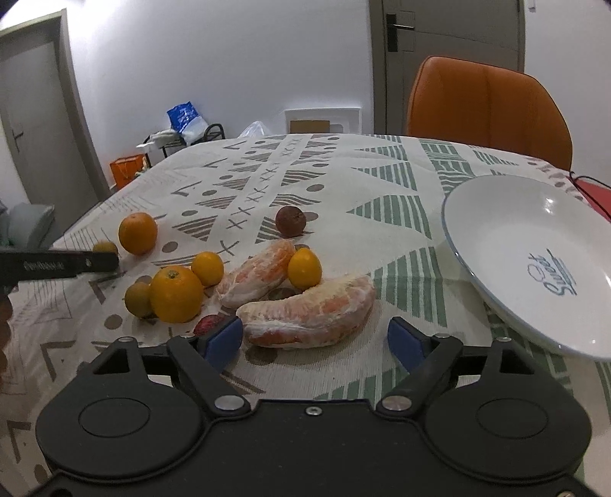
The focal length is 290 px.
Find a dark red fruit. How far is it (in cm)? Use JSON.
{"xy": [291, 221], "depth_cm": 23.4}
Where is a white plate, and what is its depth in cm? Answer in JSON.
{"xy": [535, 245], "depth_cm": 19.6}
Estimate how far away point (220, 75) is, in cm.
151.6
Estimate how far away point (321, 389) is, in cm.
13.5
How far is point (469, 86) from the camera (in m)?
0.538
